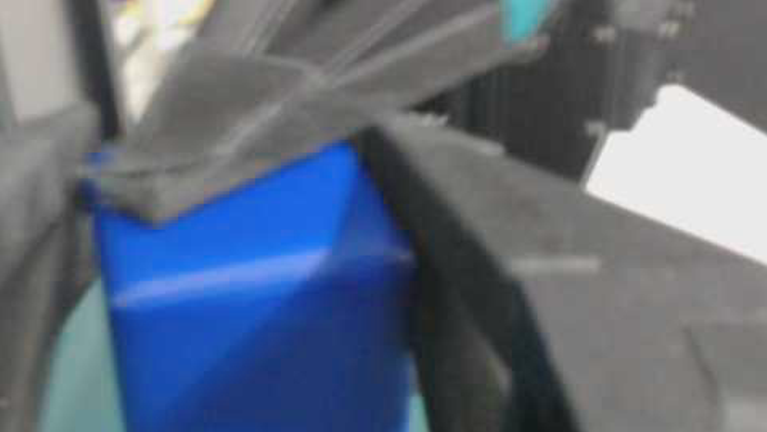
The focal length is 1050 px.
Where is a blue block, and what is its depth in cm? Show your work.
Pixel: (255, 334)
Endpoints: (112, 329), (410, 286)
Size in pixels = √((410 − 112)² + (329 − 286)²) = 301 px
Physical size ≈ 3.9 cm
Depth = focal length × physical size ÷ size in pixels = 1050 × 3.9 ÷ 301 = 13.6 cm
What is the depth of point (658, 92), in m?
0.236
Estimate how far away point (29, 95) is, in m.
0.653
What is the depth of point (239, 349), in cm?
13.8
